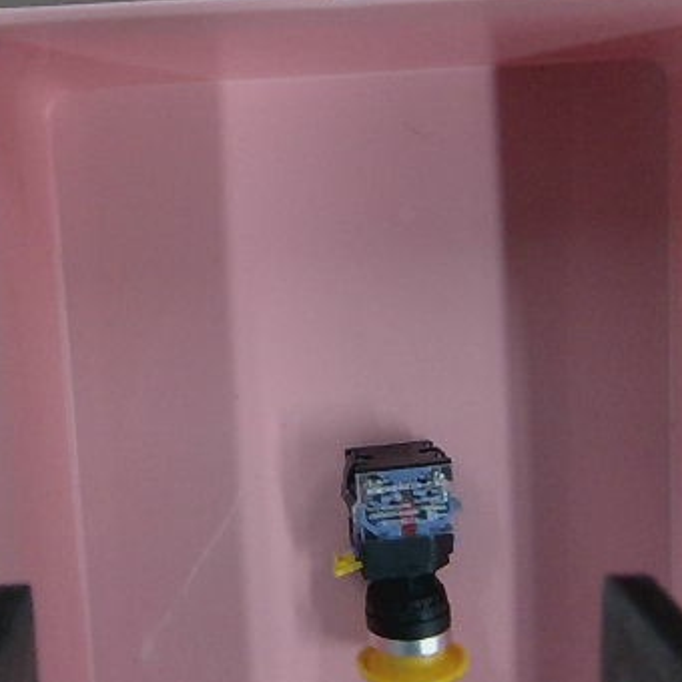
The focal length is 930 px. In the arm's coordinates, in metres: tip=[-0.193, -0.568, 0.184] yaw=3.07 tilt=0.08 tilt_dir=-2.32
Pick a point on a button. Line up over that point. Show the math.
Button: pixel (404, 552)
Where the gripper would land: (255, 411)
Error right in the picture ~ 0.046 m
Error up in the picture ~ -0.043 m
Picture right, in the arm's axes = (cos(yaw), sin(yaw)) = (cos(3.07), sin(3.07)) = (-0.997, 0.072)
Picture up, in the arm's axes = (-sin(yaw), cos(yaw)) = (-0.072, -0.997)
Move = error right * picture right + error up * picture up = 0.046 * (-0.997, 0.072) + (-0.043) * (-0.072, -0.997) = (-0.043, 0.046) m
Target = tip + move = (-0.193, -0.568) + (-0.043, 0.046) = (-0.236, -0.522) m
Distance to move = sqrt((-0.043)**2 + 0.046**2) = 0.063 m
Lined up before the move (within 0.02 m)? 0.063 >= 0.02, so no
